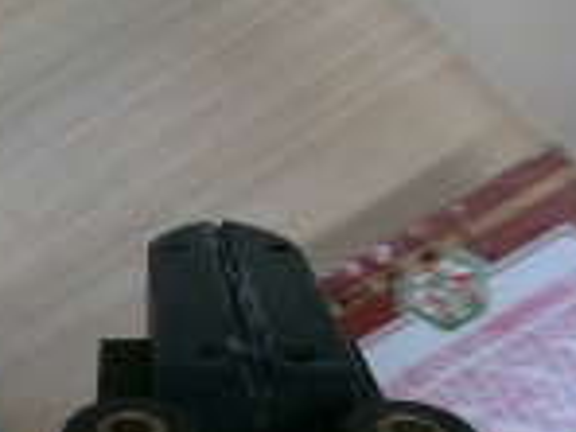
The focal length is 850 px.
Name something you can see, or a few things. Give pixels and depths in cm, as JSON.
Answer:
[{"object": "red packet", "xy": [566, 398], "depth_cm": 15.3}]

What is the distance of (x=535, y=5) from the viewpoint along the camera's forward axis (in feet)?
0.451

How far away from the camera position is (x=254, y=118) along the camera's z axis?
0.161 m

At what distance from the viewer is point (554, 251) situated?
0.162 m

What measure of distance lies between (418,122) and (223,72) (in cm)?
3.8

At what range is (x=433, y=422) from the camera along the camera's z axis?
0.078 m

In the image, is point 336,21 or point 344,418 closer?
point 344,418

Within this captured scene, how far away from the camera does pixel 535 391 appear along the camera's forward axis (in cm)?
15.3

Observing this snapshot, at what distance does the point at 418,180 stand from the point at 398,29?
0.032m

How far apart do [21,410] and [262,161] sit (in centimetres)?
6.2

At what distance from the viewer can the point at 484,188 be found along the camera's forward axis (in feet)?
0.536

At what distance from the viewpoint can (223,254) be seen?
0.343 ft

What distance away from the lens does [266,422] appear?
0.262 ft

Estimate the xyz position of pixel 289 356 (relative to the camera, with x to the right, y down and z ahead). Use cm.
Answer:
(0.0, 1.4, 8.3)

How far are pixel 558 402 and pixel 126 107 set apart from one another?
9.2 centimetres

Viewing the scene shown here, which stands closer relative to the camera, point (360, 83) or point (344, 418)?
point (344, 418)

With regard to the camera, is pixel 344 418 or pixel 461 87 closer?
pixel 344 418

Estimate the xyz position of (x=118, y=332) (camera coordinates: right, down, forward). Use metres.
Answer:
(-0.030, 0.020, 0.144)
